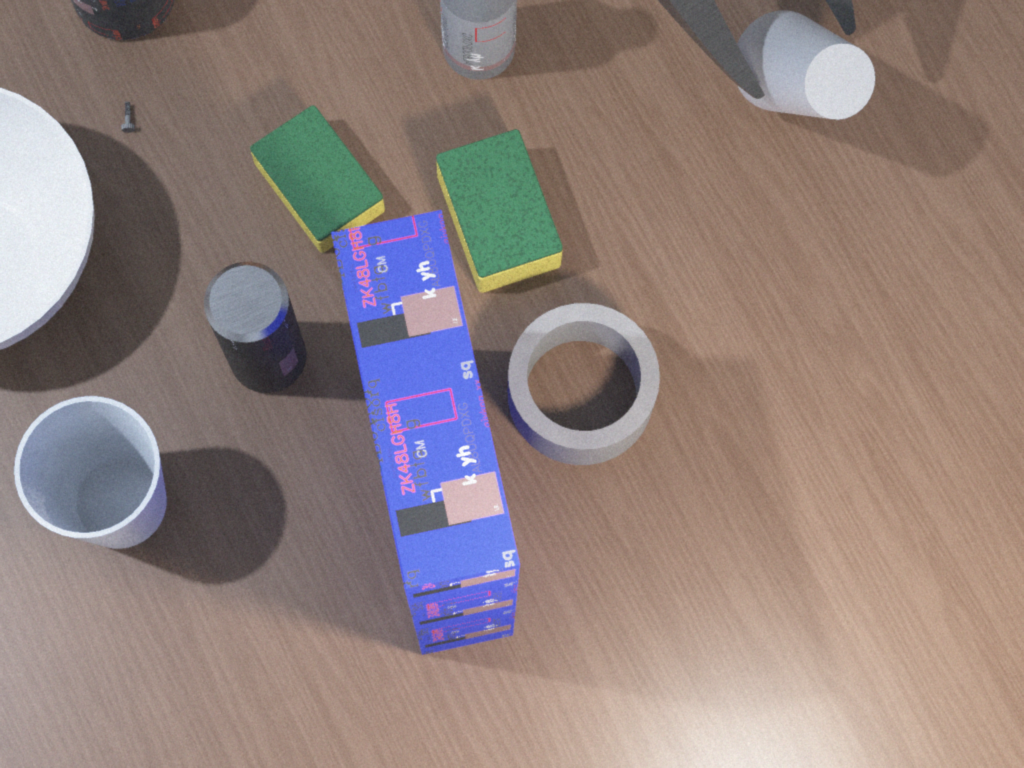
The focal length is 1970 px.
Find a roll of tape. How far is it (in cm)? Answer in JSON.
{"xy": [600, 332], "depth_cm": 134.0}
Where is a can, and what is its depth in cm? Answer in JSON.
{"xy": [256, 326], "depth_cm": 122.8}
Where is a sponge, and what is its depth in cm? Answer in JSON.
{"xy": [317, 177], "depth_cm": 136.3}
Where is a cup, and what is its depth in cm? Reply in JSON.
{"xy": [805, 67], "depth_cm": 127.5}
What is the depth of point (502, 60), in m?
1.399
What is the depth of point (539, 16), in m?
1.430
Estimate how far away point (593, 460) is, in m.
1.333
